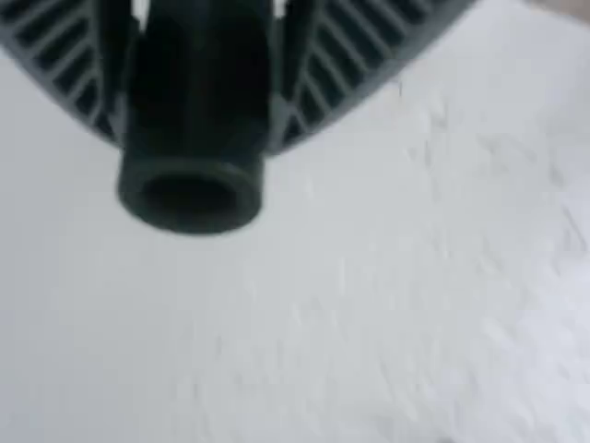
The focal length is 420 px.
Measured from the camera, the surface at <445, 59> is 9.4 inches away.
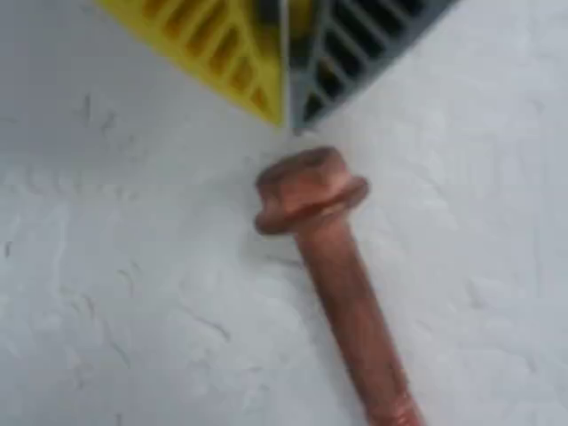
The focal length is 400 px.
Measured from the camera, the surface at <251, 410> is 5.5 inches away.
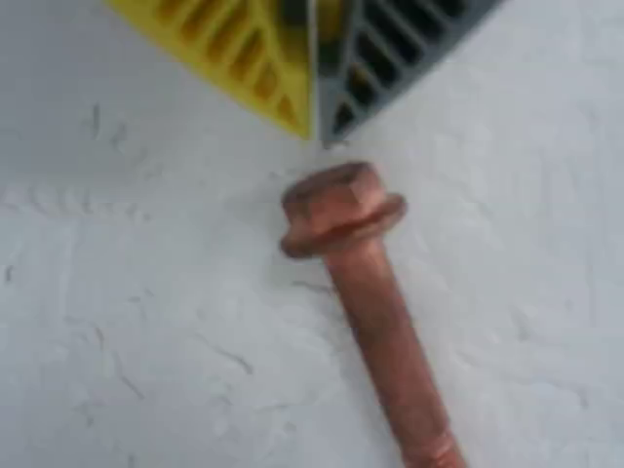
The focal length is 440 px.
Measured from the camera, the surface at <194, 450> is 5.5 inches away.
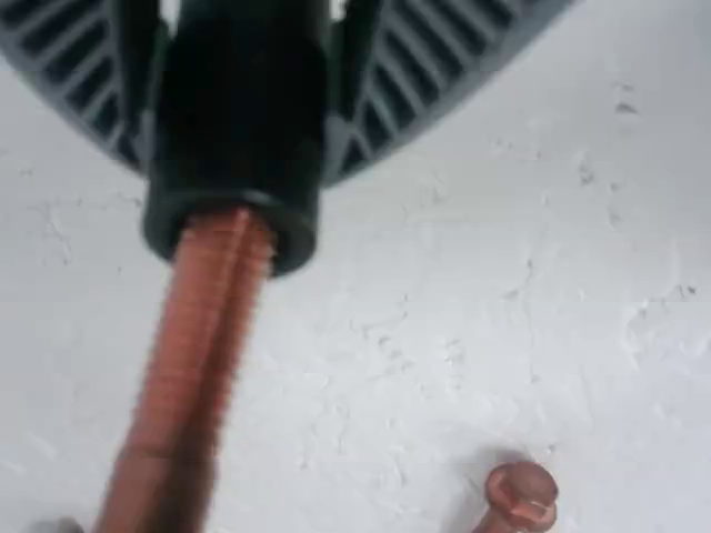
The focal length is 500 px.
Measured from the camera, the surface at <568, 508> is 8.3 inches away.
